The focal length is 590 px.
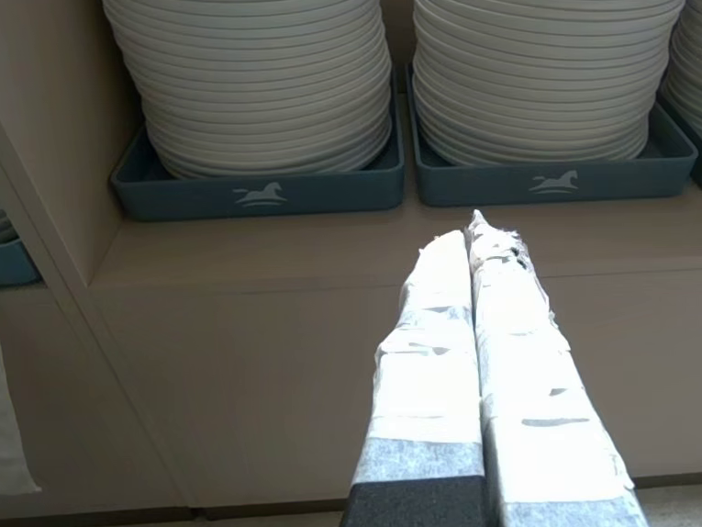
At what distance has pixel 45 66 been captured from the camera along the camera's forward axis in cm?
45.3

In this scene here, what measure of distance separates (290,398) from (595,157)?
0.36 metres

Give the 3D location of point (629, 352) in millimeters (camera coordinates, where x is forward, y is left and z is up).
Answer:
(521, -259, -82)

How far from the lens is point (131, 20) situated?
1.549 feet

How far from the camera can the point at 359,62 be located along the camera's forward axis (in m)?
0.51

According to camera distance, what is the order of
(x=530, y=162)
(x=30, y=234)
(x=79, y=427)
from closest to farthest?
(x=30, y=234) → (x=530, y=162) → (x=79, y=427)

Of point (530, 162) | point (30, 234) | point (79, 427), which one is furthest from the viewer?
point (79, 427)

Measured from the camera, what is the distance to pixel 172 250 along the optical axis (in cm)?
51.8

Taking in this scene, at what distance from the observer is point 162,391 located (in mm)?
566

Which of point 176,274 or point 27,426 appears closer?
point 176,274

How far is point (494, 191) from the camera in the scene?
1.687ft

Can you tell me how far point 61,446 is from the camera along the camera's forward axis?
0.63 m

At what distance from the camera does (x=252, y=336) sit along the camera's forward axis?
1.696 ft

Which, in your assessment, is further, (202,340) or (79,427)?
(79,427)

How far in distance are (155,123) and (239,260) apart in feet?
0.47

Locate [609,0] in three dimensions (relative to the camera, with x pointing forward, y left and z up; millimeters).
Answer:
(421, -193, 196)

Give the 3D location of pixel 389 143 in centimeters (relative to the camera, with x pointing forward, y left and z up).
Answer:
(57.5, -3.9, 11.6)

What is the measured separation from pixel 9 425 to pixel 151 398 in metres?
0.11

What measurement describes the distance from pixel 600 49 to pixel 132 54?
1.219 ft

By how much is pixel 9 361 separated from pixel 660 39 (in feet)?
2.02

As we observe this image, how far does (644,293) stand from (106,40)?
1.675 feet

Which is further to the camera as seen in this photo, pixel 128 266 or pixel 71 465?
pixel 71 465

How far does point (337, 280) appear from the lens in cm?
47.8
